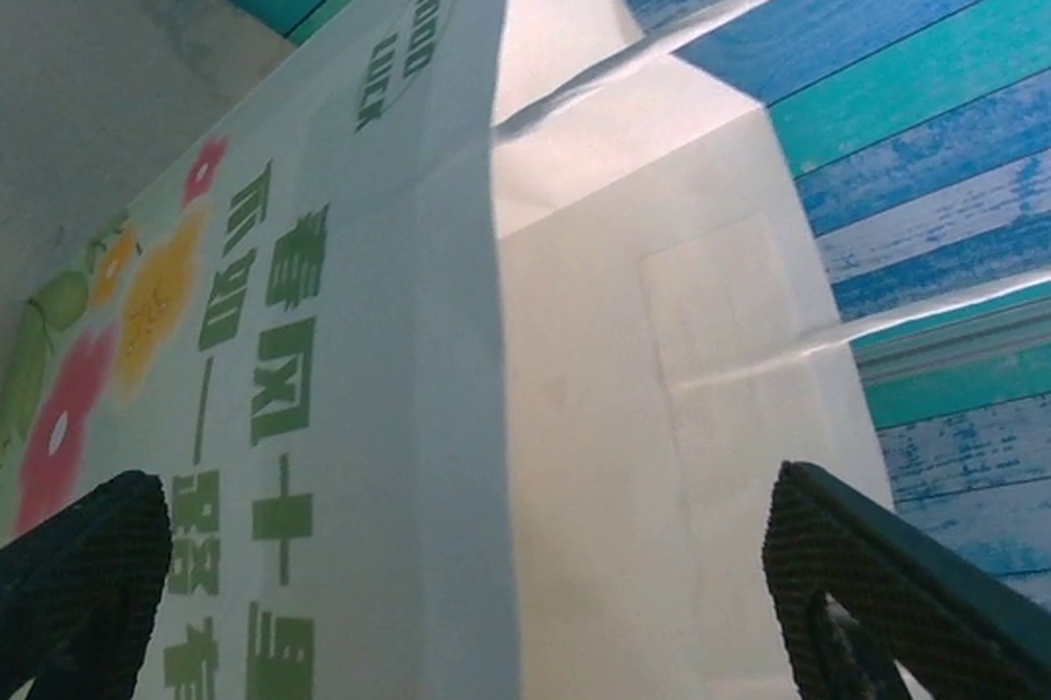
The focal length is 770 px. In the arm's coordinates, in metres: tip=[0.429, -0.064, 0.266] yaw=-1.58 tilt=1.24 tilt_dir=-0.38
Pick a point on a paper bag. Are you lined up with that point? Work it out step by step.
Paper bag: at (422, 359)
Where the gripper would land if it went straight down: (384, 529)
Offset right in the picture ≈ -0.004 m
Offset up in the picture ≈ 0.021 m
Picture right, in the arm's axes = (cos(yaw), sin(yaw)) = (cos(-1.58), sin(-1.58)) = (-0.009, -1.000)
Picture up, in the arm's axes = (-sin(yaw), cos(yaw)) = (1.000, -0.009)
Move = offset right · picture right + offset up · picture up = -0.004 · (-0.009, -1.000) + 0.021 · (1.000, -0.009) = (0.021, 0.004) m
Goal = tip + move = (0.429, -0.064) + (0.021, 0.004) = (0.450, -0.060) m
Length of the move = √(0.021² + 0.004²) = 0.021 m
Lined up (within 0.02 m)? 0.021 ≥ 0.02, so no
